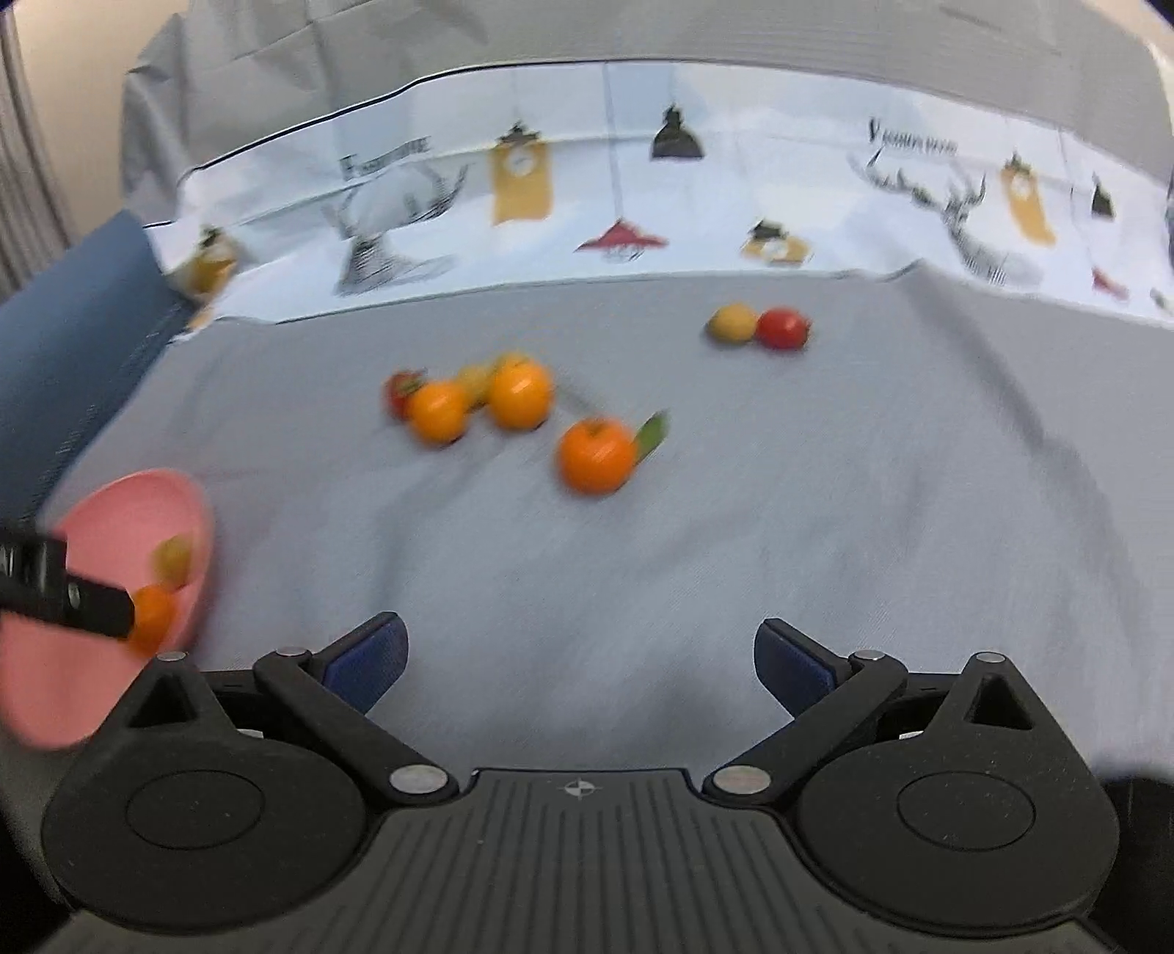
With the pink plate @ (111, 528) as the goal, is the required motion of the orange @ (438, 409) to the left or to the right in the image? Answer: Left.
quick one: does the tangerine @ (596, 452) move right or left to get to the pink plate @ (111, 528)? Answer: Left.
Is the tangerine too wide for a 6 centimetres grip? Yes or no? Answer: No.
